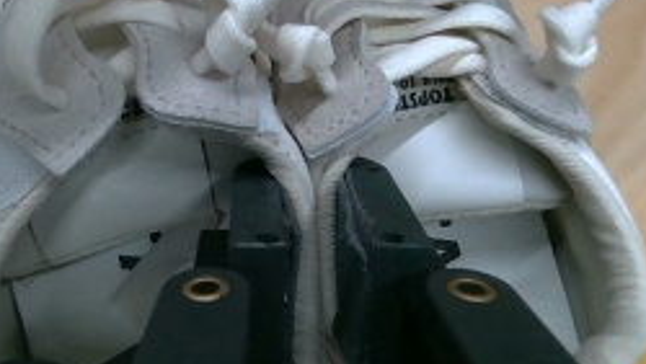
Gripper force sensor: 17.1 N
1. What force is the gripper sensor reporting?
The gripper force sensor is reporting 17.1 N.
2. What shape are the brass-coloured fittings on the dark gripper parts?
Round, like rings
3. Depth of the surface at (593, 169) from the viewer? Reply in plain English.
It's 113 mm away.
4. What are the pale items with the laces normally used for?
Wearing on the feet
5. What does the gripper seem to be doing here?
Gripping a pair of shoes
